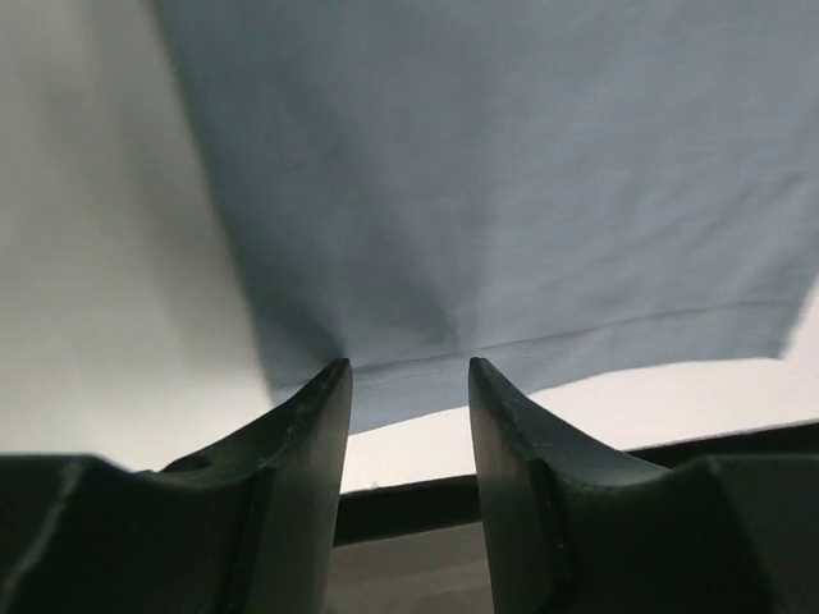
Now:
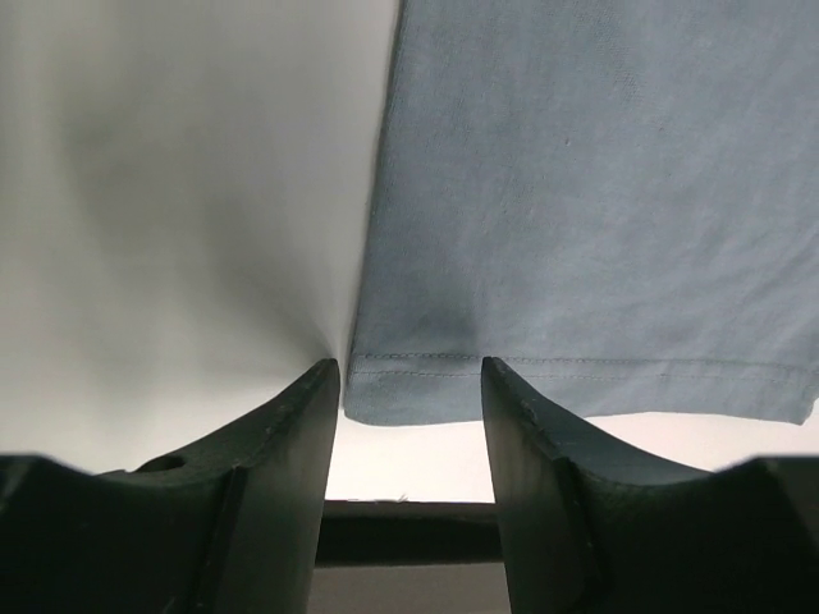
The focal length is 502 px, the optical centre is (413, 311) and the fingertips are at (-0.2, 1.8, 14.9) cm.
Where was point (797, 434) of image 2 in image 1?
[784, 369]
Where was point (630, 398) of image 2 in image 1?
[579, 366]
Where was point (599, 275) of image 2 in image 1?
[504, 263]
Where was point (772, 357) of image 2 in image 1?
[734, 297]
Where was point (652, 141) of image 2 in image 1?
[516, 121]
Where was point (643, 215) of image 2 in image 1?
[534, 195]
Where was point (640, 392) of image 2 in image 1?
[589, 358]
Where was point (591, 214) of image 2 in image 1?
[473, 208]
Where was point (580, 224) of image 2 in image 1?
[463, 220]
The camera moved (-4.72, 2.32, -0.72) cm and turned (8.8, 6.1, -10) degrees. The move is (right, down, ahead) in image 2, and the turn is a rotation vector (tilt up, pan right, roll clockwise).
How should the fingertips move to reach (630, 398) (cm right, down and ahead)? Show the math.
Match in image 1: (579, 366)
Lens distortion: small
With the camera's turn undone = (579, 366) rotated by (-8.8, -6.1, 10) degrees = (507, 467)
Shift in x = 507 - 630 = -123 px
Pixels from centre = 507 - 413 = 94 px
Depth = (focal length * move right - pixels from centre * move ahead) / shift = (502 * (-4.72) - 94 * (-0.72)) / (-123) = (-2369.44 - (-67.68)) / (-123) = -2301.76 / (-123) = 18.7 cm
Right of the camera = (x - centre x) * depth / focal length = (630 - 413) * 18.7 / 502 = 8.1 cm
Down from the camera = (y - centre y) * depth / focal length = (398 - 311) * 18.7 / 502 = 3.2 cm
Offset = (right, down, depth) - fingertips = (8.1, 3.2, 18.7) - (-0.2, 1.8, 14.9) = (8.3, 1.4, 3.8) cm
Between the fingers? no
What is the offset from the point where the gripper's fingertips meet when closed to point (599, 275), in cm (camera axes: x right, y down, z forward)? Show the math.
Match in image 1: (504, 263)
Lens distortion: small
With the camera's turn undone = (504, 263) rotated by (-8.8, -6.1, 10) degrees = (450, 352)
Shift in x = 450 - 599 = -149 px
Pixels from centre = 450 - 413 = 37 px
Depth = (focal length * move right - pixels from centre * move ahead) / shift = (502 * (-4.72) - 37 * (-0.72)) / (-149) = (-2369.44 - (-26.64)) / (-149) = -2342.8 / (-149) = 15.7 cm
Right of the camera = (x - centre x) * depth / focal length = (599 - 413) * 15.7 / 502 = 5.8 cm
Down from the camera = (y - centre y) * depth / focal length = (275 - 311) * 15.7 / 502 = -1.1 cm
Offset = (right, down, depth) - fingertips = (5.8, -1.1, 15.7) - (-0.2, 1.8, 14.9) = (6.0, -2.9, 0.8) cm
Between the fingers? no
